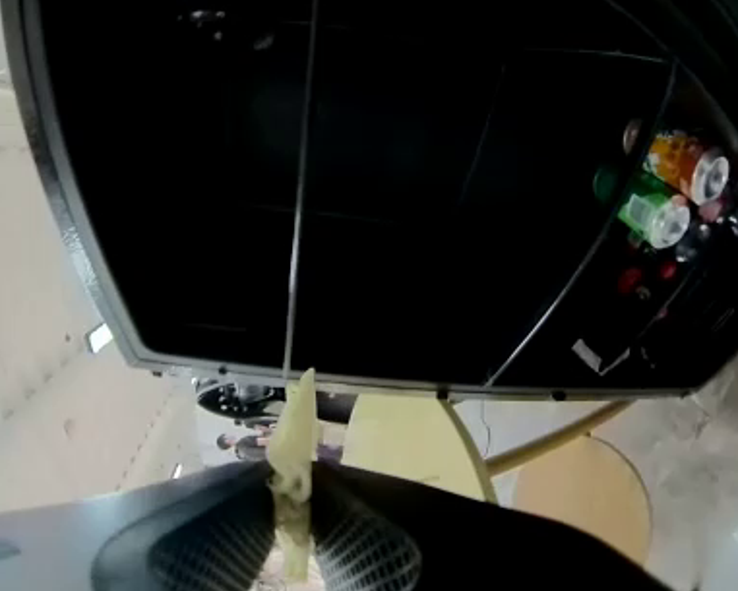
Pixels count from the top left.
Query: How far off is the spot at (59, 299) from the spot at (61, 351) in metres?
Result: 0.47 m
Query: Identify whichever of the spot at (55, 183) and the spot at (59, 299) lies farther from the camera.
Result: The spot at (59, 299)
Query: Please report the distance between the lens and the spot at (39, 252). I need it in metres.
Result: 1.34 m
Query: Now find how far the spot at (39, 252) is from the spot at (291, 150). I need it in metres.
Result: 2.52 m
